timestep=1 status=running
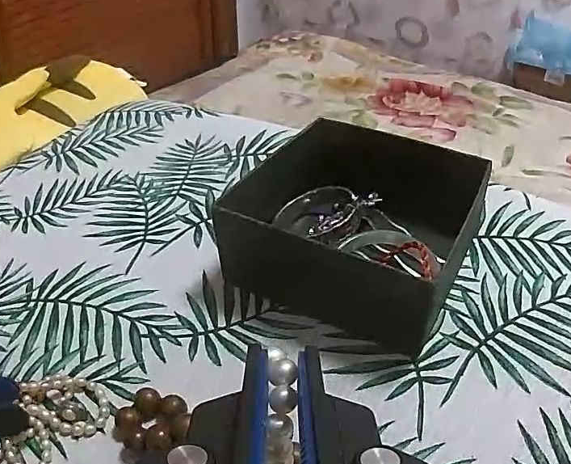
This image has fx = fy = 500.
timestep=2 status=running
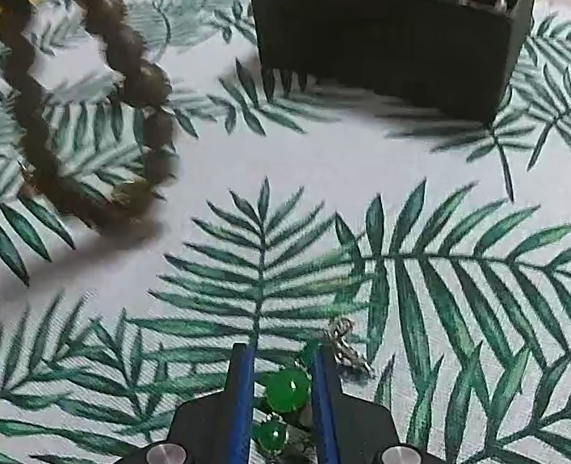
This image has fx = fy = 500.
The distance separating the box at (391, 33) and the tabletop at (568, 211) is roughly 107 mm.
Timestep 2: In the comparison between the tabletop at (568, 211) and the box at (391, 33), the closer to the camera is the tabletop.
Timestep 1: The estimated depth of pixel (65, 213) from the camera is 370 mm.
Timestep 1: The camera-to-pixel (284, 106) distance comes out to 1152 mm.
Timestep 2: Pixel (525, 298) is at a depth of 149 mm.
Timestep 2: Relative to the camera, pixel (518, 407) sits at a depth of 125 mm.
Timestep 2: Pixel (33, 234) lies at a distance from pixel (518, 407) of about 186 mm.
